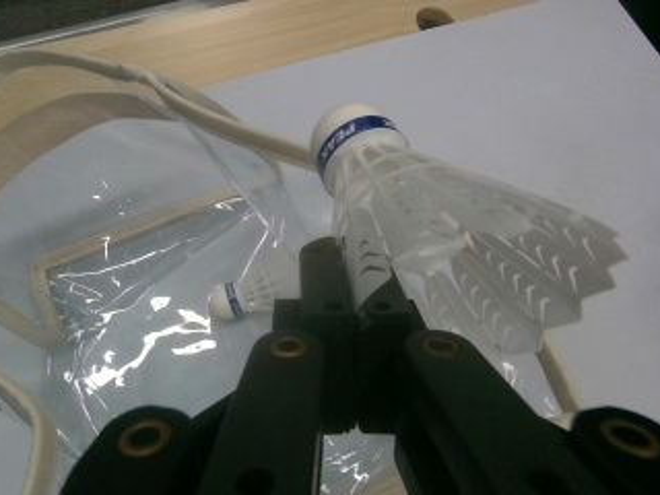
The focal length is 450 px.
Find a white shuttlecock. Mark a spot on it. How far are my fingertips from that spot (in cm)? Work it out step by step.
Where the fingertips would meet: at (333, 277), depth ≈ 11.4 cm
White shuttlecock: at (269, 283), depth ≈ 35.4 cm
Ahead = object depth - fingertip depth = 35.4 - 11.4 = 24.0 cm
Right of the fingertips ≈ -3.0 cm
Down from the fingertips ≈ 2.1 cm
Distance = sqrt(ahead^2 + right^2 + down^2) = sqrt(24.0^2 + (-3.0)^2 + 2.1^2) = 24.3 cm
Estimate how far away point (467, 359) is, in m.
0.068
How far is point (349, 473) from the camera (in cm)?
32.1
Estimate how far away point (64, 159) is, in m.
0.359
